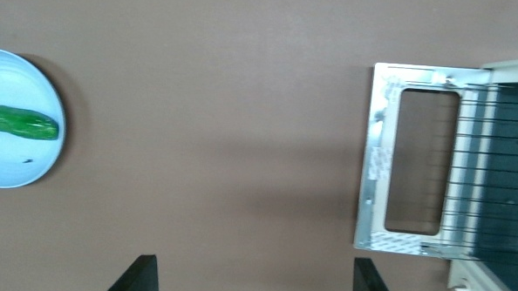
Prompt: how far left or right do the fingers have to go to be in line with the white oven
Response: Right by 275 millimeters

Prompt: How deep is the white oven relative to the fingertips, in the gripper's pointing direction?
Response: 348 millimeters

